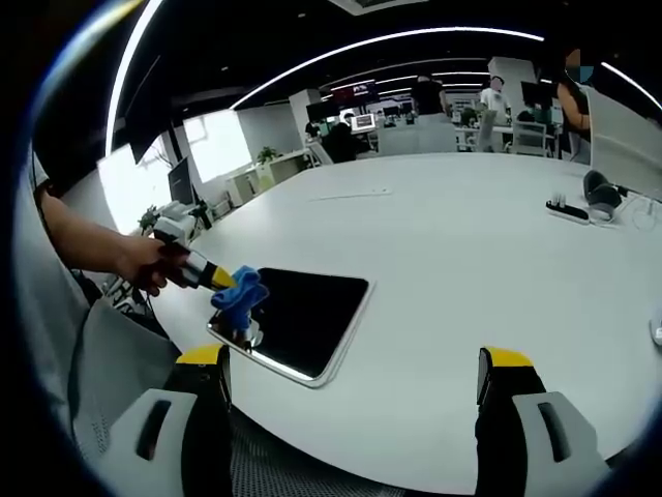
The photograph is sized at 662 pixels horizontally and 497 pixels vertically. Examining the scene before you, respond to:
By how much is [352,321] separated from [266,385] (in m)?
0.12

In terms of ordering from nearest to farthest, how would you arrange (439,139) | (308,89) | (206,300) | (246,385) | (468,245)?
1. (246,385)
2. (468,245)
3. (206,300)
4. (439,139)
5. (308,89)

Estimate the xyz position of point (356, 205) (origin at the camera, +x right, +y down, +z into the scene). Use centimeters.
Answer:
(4.2, -11.9, 54.7)

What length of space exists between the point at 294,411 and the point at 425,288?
8.15 inches

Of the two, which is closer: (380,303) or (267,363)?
(267,363)

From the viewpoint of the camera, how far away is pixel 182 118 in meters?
3.13

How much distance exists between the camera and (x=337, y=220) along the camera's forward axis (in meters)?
0.50

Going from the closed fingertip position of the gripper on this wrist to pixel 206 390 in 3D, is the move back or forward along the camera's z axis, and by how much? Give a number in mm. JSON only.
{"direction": "back", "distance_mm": 68}

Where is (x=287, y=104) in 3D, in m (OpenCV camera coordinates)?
(-1.531, -4.300, 5.136)

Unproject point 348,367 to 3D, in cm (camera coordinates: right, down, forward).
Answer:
(0.8, 11.4, 19.6)

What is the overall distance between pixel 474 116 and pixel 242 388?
3352 millimetres

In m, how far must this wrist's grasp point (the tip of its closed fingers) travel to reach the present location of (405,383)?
0.09

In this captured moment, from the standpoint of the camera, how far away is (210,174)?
3977mm

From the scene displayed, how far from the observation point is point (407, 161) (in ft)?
2.89

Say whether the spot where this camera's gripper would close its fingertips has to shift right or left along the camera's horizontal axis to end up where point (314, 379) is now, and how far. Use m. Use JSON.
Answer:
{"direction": "left", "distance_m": 0.036}

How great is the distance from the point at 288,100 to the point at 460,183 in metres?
6.33

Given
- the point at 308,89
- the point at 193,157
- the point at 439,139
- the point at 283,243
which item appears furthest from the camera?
the point at 308,89

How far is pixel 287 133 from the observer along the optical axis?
5.34 m

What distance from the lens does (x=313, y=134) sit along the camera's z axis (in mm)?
3398

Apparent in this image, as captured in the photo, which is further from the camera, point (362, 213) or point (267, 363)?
point (362, 213)

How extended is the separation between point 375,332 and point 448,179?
0.55m

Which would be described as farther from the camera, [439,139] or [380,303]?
[439,139]

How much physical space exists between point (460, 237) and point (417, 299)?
0.513ft

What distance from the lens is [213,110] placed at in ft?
11.97

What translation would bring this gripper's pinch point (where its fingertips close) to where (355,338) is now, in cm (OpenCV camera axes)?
(0.6, 3.8, 9.7)

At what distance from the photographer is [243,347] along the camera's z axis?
0.24m

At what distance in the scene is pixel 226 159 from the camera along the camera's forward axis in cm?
422.6
